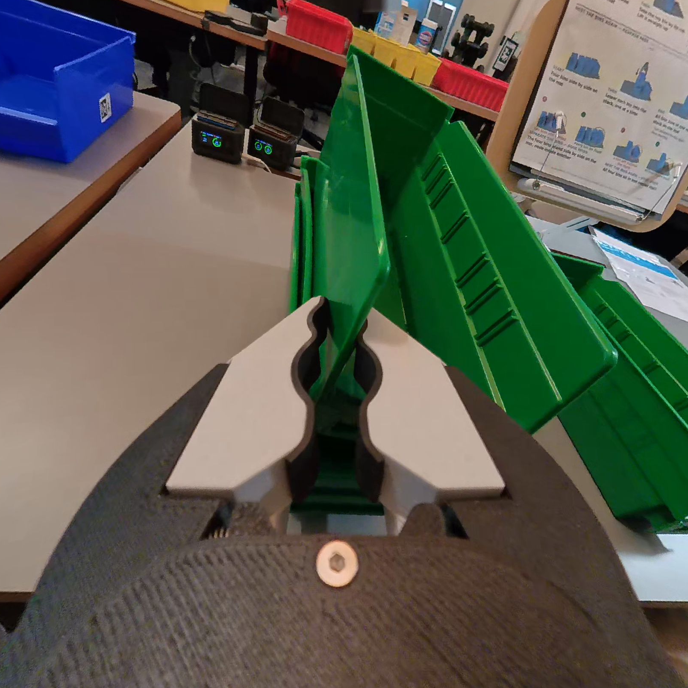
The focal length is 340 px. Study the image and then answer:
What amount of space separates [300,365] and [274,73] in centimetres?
237.8

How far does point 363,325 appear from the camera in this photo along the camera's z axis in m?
0.11

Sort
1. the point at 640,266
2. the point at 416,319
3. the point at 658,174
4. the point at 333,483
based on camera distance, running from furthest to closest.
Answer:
the point at 640,266 > the point at 658,174 > the point at 416,319 > the point at 333,483

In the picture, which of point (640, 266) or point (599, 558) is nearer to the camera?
point (599, 558)

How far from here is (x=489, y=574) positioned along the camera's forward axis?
51 millimetres

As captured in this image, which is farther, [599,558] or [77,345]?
[77,345]

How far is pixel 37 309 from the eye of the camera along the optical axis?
281mm

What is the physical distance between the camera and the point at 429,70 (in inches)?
59.79

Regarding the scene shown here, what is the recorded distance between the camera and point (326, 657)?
0.143 ft

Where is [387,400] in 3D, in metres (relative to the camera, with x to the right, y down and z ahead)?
(0.011, 0.014, 0.084)

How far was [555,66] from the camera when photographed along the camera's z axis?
0.44 m

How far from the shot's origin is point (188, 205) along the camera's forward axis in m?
0.44

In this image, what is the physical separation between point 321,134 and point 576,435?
3.39 m

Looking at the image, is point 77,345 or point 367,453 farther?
point 77,345

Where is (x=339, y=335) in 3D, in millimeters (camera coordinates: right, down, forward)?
(-2, -3, 122)

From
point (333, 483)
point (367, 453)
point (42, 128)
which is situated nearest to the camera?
point (367, 453)

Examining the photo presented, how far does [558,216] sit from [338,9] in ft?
5.92

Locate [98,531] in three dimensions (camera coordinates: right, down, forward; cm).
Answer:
(-4.1, 3.1, 5.9)

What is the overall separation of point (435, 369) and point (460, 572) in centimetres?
5.0

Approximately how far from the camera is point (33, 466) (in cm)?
21.2

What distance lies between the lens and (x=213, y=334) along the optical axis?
318mm

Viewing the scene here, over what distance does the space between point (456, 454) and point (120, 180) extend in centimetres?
57.8

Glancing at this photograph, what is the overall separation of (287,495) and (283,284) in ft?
1.12
